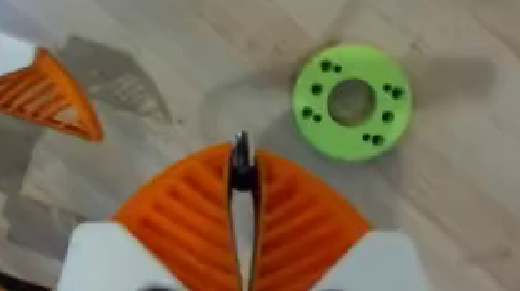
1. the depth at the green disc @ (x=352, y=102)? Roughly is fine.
Somewhere near 48cm.
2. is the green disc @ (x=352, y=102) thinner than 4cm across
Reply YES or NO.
NO.
